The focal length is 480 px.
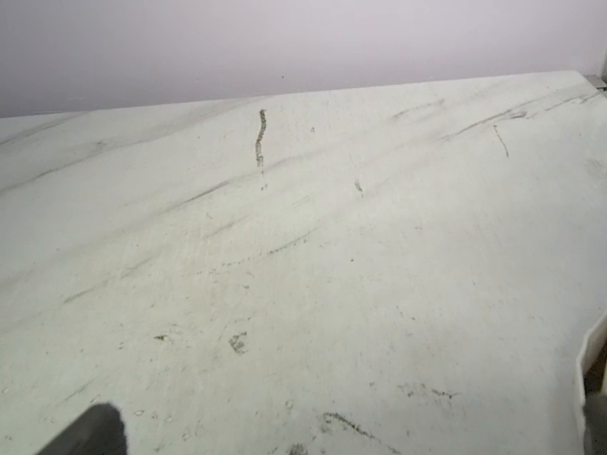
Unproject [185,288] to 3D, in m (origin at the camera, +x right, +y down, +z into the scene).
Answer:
(-0.059, 0.027, 0.263)

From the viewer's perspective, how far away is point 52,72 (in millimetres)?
404

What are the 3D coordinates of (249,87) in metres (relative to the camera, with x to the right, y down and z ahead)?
(-0.046, -0.117, 0.417)

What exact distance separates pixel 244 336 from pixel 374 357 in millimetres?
61

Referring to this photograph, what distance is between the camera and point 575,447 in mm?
191

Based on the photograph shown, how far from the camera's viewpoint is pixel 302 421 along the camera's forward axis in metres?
0.210

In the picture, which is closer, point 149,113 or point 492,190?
point 492,190

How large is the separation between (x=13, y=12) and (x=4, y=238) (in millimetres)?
181

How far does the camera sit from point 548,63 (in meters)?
0.412

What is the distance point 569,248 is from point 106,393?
0.778 feet

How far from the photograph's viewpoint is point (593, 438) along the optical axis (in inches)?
3.61

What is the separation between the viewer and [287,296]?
254 mm

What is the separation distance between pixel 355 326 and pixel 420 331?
31 millimetres

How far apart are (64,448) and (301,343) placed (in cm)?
15.0

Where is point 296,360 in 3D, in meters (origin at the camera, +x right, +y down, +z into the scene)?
(-0.002, 0.054, 0.229)

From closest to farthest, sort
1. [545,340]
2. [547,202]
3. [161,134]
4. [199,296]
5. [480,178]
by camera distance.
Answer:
[545,340]
[199,296]
[547,202]
[480,178]
[161,134]

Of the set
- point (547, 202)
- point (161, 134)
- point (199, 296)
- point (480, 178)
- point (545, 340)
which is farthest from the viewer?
point (161, 134)

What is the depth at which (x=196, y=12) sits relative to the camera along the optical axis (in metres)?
0.375

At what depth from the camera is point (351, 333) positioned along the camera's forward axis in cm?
23.6

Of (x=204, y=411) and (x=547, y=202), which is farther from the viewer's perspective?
(x=547, y=202)

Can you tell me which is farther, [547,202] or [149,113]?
[149,113]

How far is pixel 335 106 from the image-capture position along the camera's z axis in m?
0.381

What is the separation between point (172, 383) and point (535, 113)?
0.993 feet
